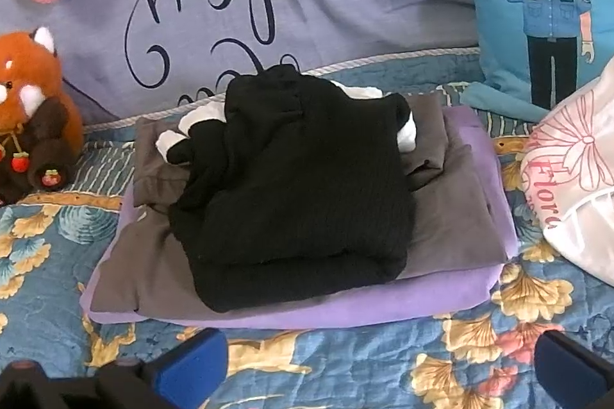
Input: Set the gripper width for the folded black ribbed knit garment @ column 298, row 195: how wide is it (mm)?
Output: I'd estimate 170 millimetres.
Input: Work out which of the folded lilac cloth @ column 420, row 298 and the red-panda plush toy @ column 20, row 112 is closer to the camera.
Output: The folded lilac cloth is in front.
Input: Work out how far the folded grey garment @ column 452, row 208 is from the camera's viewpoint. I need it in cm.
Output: 33.2 centimetres, roughly.
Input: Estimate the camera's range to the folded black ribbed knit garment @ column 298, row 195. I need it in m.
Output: Approximately 0.309 metres.
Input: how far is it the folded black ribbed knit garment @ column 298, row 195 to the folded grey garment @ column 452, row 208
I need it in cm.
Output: Just about 10.6 centimetres.
